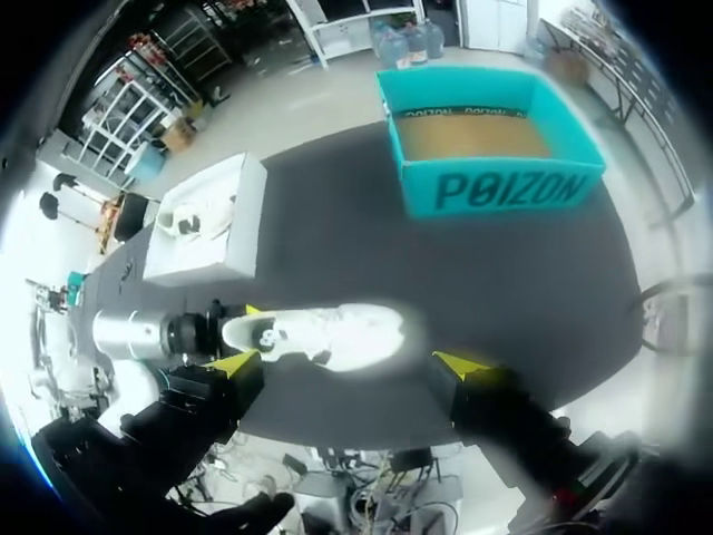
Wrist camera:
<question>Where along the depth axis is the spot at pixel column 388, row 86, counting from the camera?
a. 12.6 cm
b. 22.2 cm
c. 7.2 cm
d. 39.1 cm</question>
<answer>d</answer>
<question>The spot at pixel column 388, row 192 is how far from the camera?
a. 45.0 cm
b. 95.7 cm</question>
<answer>a</answer>
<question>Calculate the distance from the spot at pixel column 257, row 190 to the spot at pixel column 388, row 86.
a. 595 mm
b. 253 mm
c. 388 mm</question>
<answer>c</answer>
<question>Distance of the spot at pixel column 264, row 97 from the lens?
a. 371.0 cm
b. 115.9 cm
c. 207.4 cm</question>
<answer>c</answer>
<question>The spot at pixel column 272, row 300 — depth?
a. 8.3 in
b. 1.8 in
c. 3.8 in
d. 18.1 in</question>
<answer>d</answer>
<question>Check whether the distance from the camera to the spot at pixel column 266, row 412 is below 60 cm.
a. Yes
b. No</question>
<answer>a</answer>
